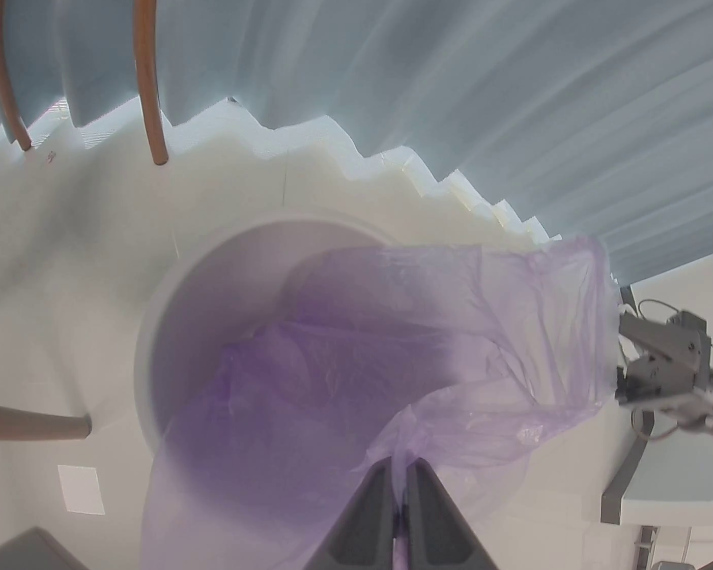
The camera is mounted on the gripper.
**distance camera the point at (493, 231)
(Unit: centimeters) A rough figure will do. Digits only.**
74

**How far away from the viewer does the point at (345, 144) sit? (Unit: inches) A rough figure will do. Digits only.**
23

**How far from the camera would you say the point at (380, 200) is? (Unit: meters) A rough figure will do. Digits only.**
0.58

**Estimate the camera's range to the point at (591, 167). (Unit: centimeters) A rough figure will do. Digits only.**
55

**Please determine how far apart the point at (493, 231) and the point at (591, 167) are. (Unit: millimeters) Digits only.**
353

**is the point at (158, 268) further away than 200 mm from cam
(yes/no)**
Yes.

